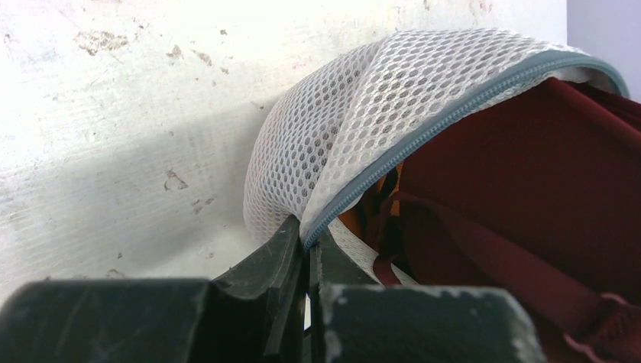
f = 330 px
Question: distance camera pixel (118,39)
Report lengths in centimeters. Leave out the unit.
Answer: 16.9

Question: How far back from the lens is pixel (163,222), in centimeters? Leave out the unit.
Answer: 19.0

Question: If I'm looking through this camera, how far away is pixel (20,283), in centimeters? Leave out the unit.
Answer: 15.4

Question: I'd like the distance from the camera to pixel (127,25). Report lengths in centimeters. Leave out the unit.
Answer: 17.0

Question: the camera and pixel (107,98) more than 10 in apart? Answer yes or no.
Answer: No.

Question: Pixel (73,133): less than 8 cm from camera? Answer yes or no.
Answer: No.

